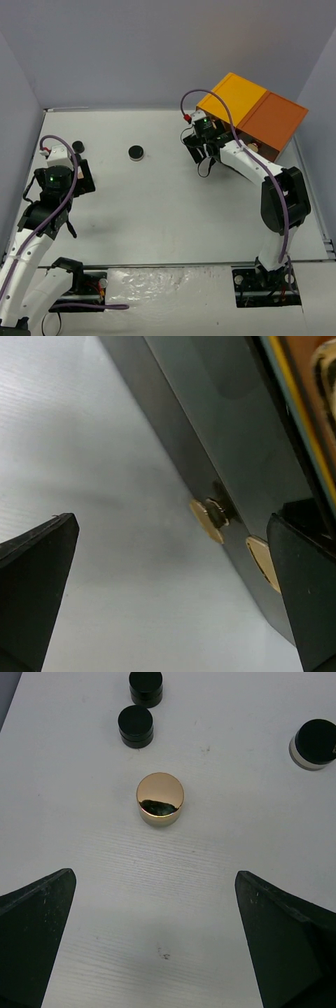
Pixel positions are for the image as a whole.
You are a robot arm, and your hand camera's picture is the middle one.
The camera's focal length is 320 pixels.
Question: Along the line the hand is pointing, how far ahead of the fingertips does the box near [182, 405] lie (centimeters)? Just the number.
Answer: 5.4

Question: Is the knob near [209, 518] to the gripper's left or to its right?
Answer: right

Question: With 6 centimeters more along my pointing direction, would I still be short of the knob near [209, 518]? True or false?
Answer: false

